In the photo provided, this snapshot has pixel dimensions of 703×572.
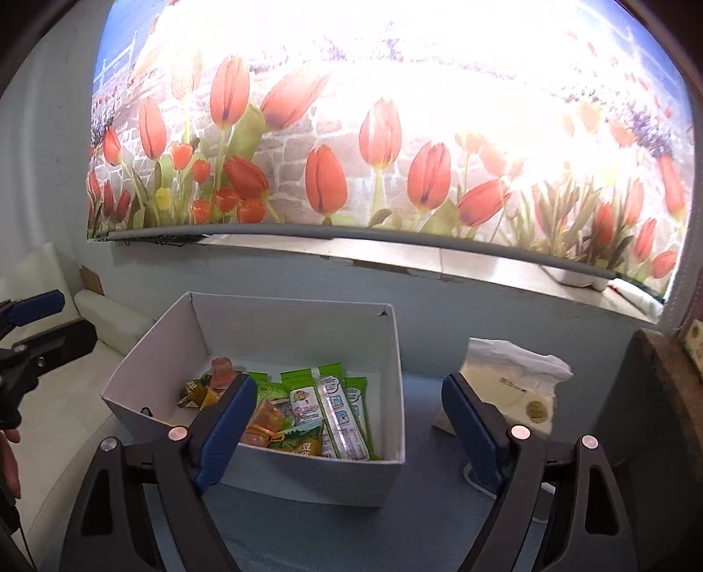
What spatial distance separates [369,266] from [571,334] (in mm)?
397

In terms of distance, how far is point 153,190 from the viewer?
0.406m

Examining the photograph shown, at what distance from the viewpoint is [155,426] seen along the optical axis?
0.170 meters

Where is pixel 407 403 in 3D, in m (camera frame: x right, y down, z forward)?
(0.083, 0.135, 0.344)

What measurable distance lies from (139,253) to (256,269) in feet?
1.341

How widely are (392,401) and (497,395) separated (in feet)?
0.404

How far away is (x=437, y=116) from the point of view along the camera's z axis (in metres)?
0.275

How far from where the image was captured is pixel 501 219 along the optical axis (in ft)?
1.086

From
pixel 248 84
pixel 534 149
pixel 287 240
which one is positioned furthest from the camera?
pixel 287 240

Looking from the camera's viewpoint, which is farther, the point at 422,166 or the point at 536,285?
the point at 536,285

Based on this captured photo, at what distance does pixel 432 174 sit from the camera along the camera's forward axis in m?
0.322

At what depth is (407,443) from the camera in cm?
29.1

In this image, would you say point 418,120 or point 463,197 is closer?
point 418,120

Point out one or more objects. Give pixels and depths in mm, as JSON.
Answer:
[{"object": "pink jelly cup", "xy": [222, 372], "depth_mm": 324}, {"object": "tissues", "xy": [514, 387], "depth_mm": 252}, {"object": "box", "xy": [308, 480], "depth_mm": 179}, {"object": "long green packet", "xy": [334, 414], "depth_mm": 284}]

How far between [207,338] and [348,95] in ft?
1.336

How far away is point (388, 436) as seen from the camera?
24.4 cm

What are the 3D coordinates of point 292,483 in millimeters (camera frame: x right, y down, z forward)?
(-45, 151, 189)

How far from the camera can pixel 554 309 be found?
360 millimetres
